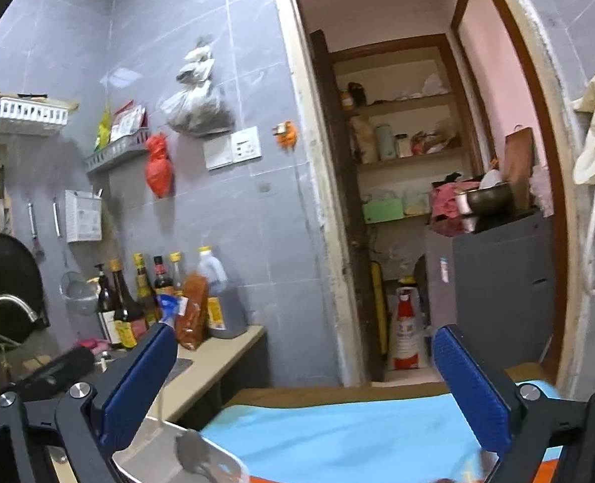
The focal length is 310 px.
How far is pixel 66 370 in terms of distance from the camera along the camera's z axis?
12.5 cm

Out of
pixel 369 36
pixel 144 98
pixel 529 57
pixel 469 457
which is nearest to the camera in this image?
pixel 469 457

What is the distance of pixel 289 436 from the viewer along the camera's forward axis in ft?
1.162

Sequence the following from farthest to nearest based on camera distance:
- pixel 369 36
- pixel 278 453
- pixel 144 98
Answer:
pixel 369 36
pixel 144 98
pixel 278 453

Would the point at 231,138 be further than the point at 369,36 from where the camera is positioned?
No

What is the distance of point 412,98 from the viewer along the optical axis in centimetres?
177.8

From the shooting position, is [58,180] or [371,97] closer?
[58,180]

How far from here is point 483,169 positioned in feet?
5.464

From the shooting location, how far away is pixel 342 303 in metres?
0.807

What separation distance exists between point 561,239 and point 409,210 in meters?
1.233

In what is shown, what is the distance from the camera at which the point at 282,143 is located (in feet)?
2.516

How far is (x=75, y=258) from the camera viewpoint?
0.806 m

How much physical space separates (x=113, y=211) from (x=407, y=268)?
1707 mm

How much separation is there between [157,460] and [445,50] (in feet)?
7.709

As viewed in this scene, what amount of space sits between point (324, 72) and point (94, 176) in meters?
1.252

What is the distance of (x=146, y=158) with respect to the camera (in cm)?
91.4

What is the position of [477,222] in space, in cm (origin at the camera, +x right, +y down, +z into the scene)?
(77.4, -7.8, 115.9)

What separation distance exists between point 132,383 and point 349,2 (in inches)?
88.60

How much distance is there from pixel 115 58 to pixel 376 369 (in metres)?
2.042

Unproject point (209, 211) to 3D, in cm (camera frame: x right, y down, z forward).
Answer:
(-25.6, -8.7, 86.5)

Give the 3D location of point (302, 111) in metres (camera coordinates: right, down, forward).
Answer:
(0.013, -0.342, 0.759)

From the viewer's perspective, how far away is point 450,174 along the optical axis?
1.855 metres

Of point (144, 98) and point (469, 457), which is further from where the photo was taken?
point (144, 98)
